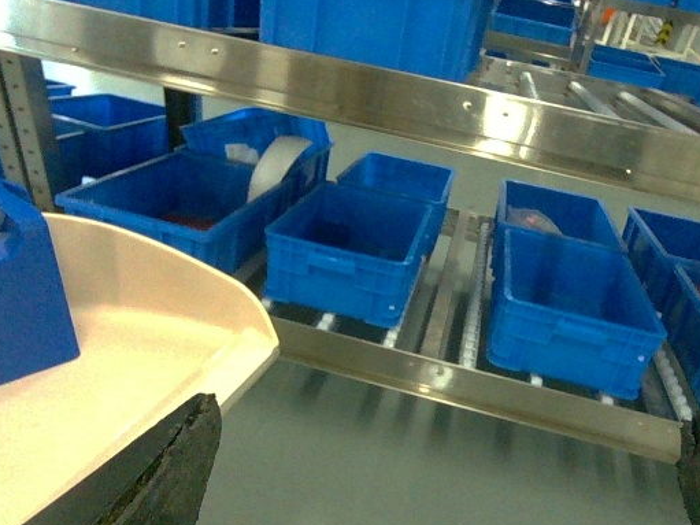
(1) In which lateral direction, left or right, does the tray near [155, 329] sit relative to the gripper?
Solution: Left
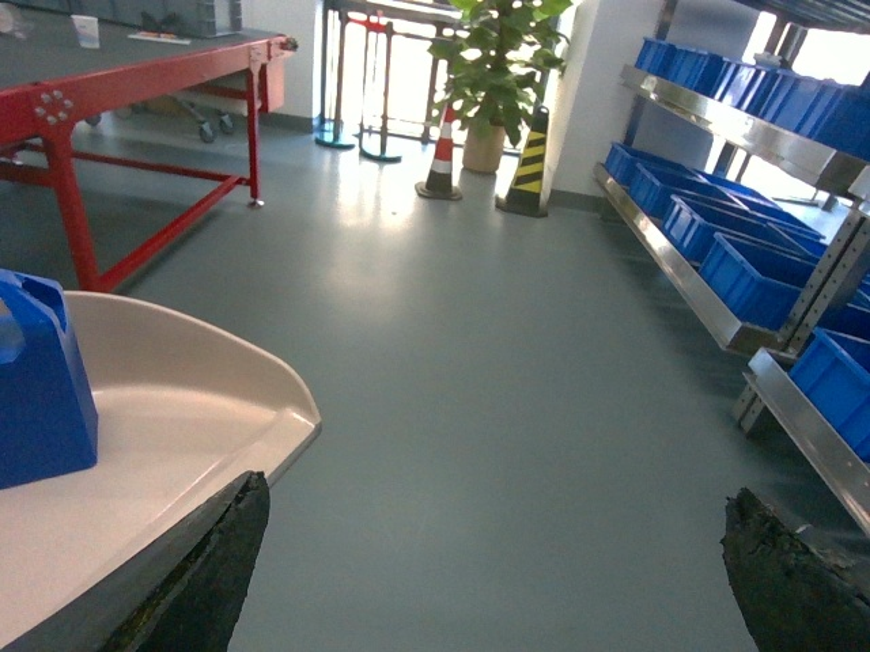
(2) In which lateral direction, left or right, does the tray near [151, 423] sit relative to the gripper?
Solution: Left
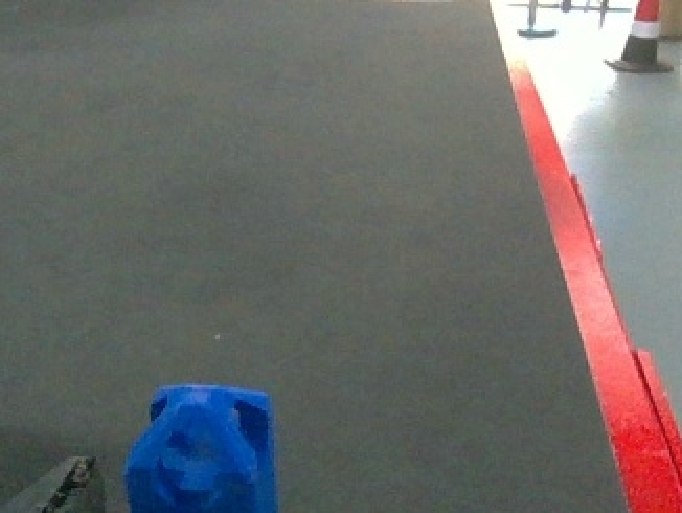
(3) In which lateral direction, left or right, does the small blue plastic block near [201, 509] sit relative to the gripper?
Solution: Left
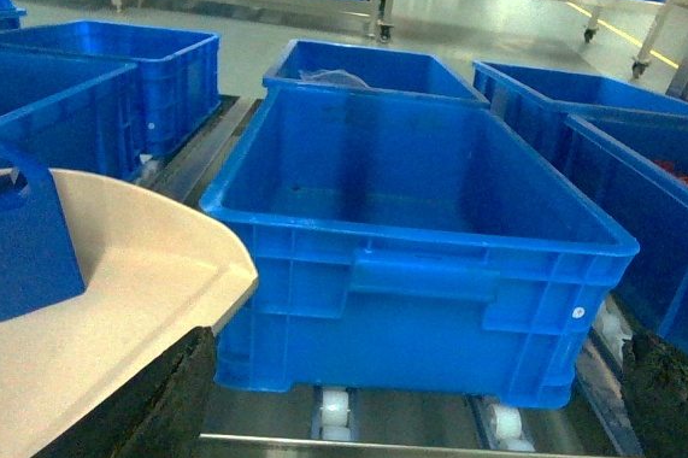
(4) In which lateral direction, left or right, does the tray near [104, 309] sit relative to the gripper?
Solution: Left
